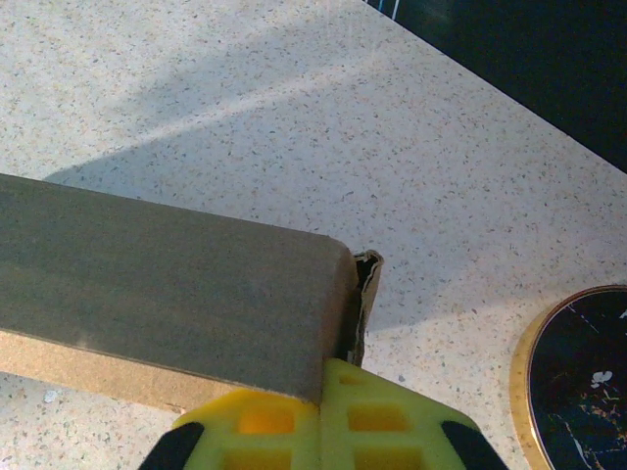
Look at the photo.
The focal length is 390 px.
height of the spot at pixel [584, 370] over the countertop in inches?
0.8
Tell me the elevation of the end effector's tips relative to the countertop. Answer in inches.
6.3
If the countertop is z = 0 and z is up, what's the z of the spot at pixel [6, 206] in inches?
6.4
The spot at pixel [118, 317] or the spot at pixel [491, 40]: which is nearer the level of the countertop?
spot at pixel [491, 40]
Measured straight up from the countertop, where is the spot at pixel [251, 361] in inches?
7.1
